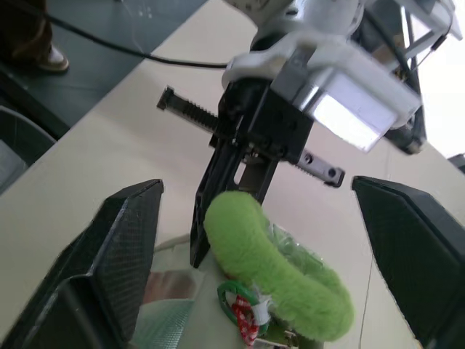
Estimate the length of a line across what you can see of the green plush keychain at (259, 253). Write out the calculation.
Actual size ≈ 7.5 cm
Edge pixels: (209, 208), (346, 332)
Apparent size = √((346 - 209)² + (332 - 208)²) = 185 px
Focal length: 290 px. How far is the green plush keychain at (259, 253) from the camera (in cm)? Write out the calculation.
Distance from the camera = focal length · actual size / apparent size = 290 · 7.5 / 185 = 11.8 cm
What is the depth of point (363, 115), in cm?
10.3
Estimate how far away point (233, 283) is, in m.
0.115
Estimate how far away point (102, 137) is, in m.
0.283
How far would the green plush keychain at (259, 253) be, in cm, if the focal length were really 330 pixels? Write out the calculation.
Distance from the camera = focal length · actual size / apparent size = 330 · 7.5 / 185 = 13.4 cm
